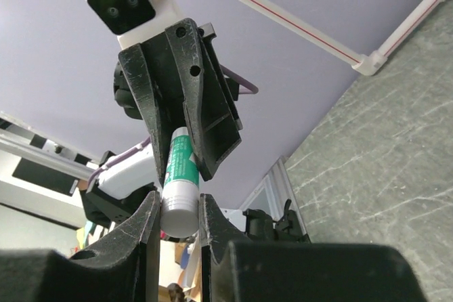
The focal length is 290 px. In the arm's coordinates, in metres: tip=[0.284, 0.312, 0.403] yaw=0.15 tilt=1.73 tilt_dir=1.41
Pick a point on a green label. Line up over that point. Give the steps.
Green label: at (181, 165)
Where the gripper would land: (184, 198)
Gap right in the picture ≈ 0.005 m
Gap up in the picture ≈ 0.020 m
Picture right, in the arm's axes = (cos(yaw), sin(yaw)) = (cos(0.15), sin(0.15)) = (0.989, 0.149)
Picture up, in the arm's axes = (-sin(yaw), cos(yaw)) = (-0.149, 0.989)
Move = gap right * picture right + gap up * picture up = 0.005 * (0.989, 0.149) + 0.020 * (-0.149, 0.989) = (0.002, 0.021) m
Target = tip + move = (0.284, 0.312) + (0.002, 0.021) = (0.286, 0.333) m
Distance to move = sqrt(0.002^2 + 0.021^2) = 0.021 m
Lined up before moving (within 0.02 m)? 0.021 >= 0.02, so no
